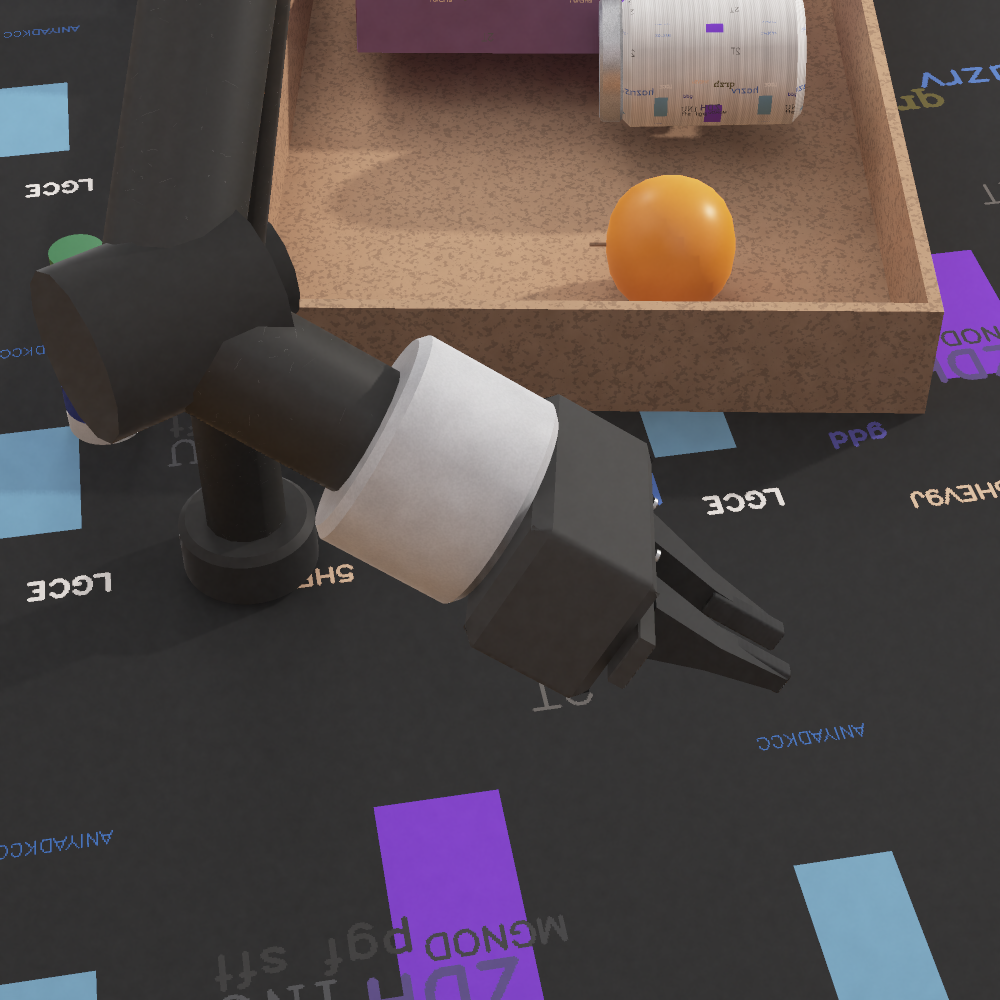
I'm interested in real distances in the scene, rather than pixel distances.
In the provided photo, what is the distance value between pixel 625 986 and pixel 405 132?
26.61 inches

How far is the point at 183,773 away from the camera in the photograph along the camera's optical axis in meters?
0.96

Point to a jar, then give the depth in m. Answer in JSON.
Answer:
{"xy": [701, 62], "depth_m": 1.252}

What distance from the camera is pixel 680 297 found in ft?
3.82

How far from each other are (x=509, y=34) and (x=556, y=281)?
0.21 meters

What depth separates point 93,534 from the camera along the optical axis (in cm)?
107.8

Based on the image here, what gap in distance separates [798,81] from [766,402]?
0.24 m

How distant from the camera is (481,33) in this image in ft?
4.37

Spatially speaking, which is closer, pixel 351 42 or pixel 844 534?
pixel 844 534

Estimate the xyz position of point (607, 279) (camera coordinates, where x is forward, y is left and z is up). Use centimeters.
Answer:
(123.2, -6.7, 13.7)

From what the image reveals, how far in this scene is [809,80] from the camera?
1394mm

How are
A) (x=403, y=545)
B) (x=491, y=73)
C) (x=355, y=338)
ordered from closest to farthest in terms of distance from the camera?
(x=403, y=545)
(x=355, y=338)
(x=491, y=73)

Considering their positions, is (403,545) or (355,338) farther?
(355,338)

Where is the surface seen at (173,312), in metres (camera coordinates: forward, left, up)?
(0.569, 0.094, 0.054)

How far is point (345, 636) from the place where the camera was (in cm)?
102.4

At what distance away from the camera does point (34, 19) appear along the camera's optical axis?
1.46 meters

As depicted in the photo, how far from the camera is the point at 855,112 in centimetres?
135.3

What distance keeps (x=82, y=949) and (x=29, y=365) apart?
41.6 cm
